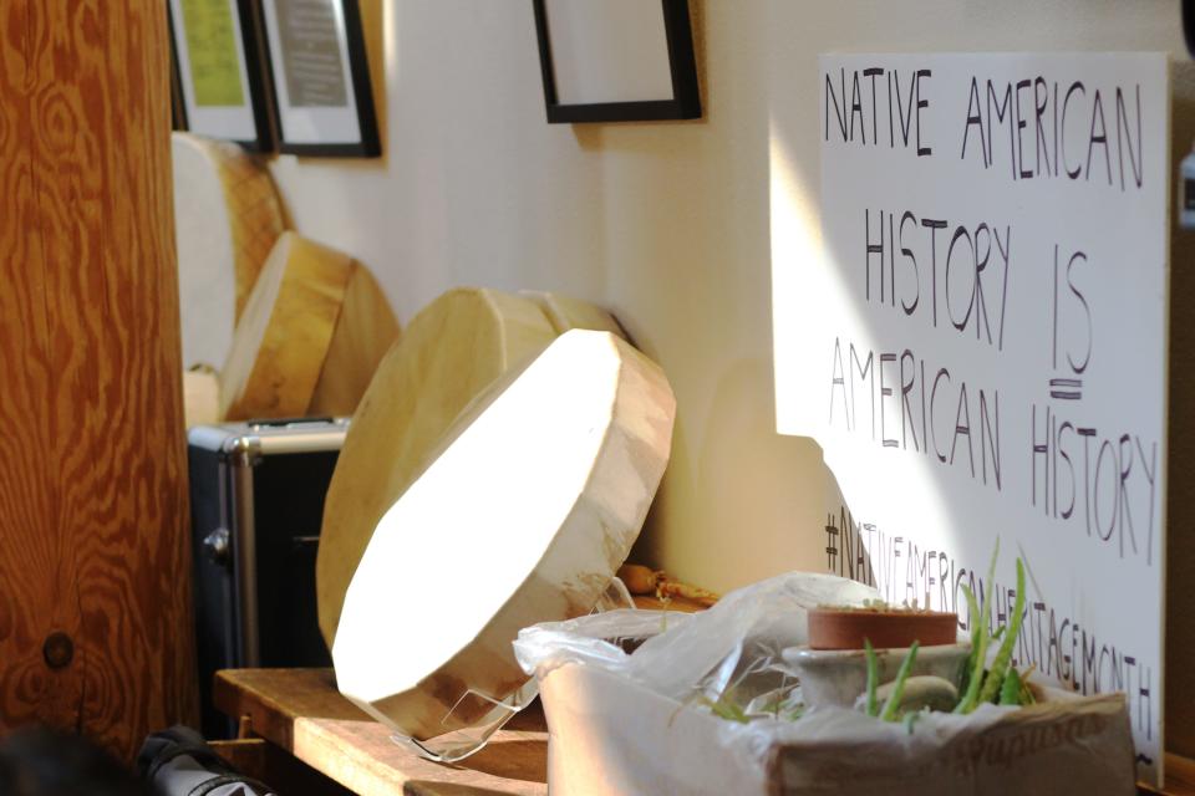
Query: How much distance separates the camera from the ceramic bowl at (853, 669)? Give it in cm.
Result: The camera sees the ceramic bowl at (853, 669) at a depth of 200 cm.
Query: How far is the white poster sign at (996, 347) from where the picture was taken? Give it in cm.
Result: The white poster sign at (996, 347) appears at a camera distance of 225 cm.
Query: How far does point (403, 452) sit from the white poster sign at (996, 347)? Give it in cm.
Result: As the crow flies, the white poster sign at (996, 347) to point (403, 452) is 106 cm.
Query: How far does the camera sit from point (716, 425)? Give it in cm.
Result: From the look of it, point (716, 425) is 290 cm from the camera.
